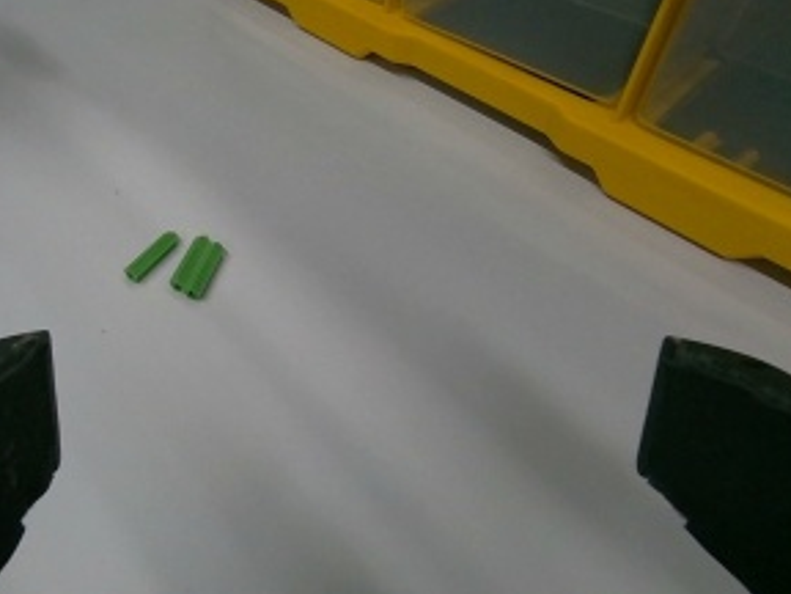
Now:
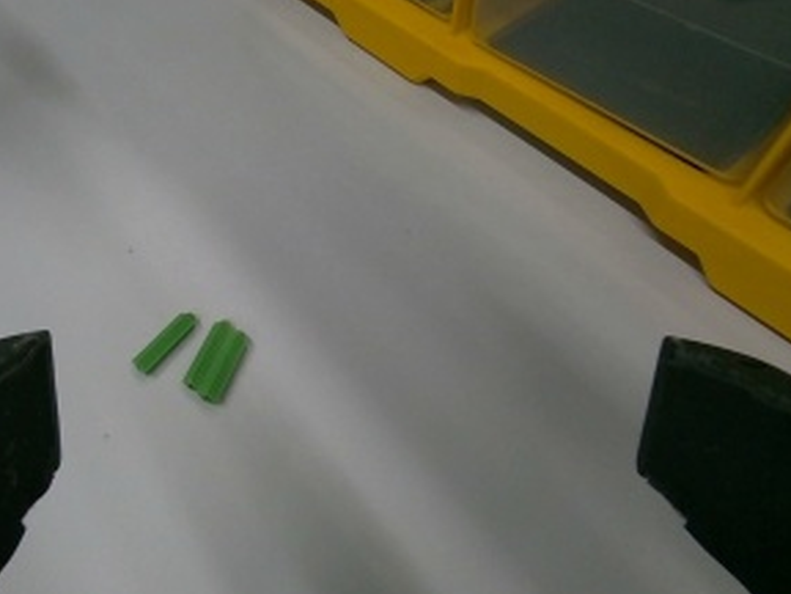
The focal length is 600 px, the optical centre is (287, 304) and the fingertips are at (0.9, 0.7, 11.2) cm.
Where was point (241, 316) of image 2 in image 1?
[217, 233]
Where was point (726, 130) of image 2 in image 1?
[602, 66]
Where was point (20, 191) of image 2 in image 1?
[16, 150]
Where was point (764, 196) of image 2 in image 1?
[636, 112]
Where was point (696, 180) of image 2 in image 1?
[585, 106]
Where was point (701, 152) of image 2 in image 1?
[586, 83]
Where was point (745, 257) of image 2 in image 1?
[628, 161]
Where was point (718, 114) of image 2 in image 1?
[594, 49]
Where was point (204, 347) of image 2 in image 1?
[186, 257]
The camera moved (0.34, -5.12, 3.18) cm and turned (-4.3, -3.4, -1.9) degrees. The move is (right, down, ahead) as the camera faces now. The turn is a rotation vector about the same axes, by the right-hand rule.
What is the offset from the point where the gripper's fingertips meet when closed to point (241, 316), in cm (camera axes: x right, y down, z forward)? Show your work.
In image 1: (217, 233)
Lens distortion: small
Without the rotation = (217, 233) rotated by (4.3, 3.4, 1.9) degrees = (255, 186)
Parallax in y = 186 - 316 = -130 px
Pixels from centre = 186 - 304 = -118 px
Depth = (focal length * move down - pixels from centre * move ahead) / parallax = (600 * (-5.12) - (-118) * 3.18) / (-130) = (-3072 - (-375.24)) / (-130) = -2696.76 / (-130) = 20.7 cm
Right of the camera = (x - centre x) * depth / focal length = (241 - 287) * 20.7 / 600 = -1.6 cm
Down from the camera = (y - centre y) * depth / focal length = (316 - 304) * 20.7 / 600 = 0.4 cm
Offset = (right, down, depth) - fingertips = (-1.6, 0.4, 20.7) - (0.9, 0.7, 11.2) = (-2.5, -0.3, 9.5) cm
Between the fingers? no
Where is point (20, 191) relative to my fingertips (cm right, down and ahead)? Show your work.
In image 1: (16, 150)
Lens distortion: small
Without the rotation = (16, 150) rotated by (4.3, 3.4, 1.9) degrees = (58, 97)
Parallax in y = 97 - 191 = -94 px
Pixels from centre = 97 - 304 = -207 px
Depth = (focal length * move down - pixels from centre * move ahead) / parallax = (600 * (-5.12) - (-207) * 3.18) / (-94) = (-3072 - (-658.26)) / (-94) = -2413.74 / (-94) = 25.7 cm
Right of the camera = (x - centre x) * depth / focal length = (20 - 287) * 25.7 / 600 = -11.4 cm
Down from the camera = (y - centre y) * depth / focal length = (191 - 304) * 25.7 / 600 = -4.8 cm
Offset = (right, down, depth) - fingertips = (-11.4, -4.8, 25.7) - (0.9, 0.7, 11.2) = (-12.3, -5.5, 14.5) cm
Between the fingers? no
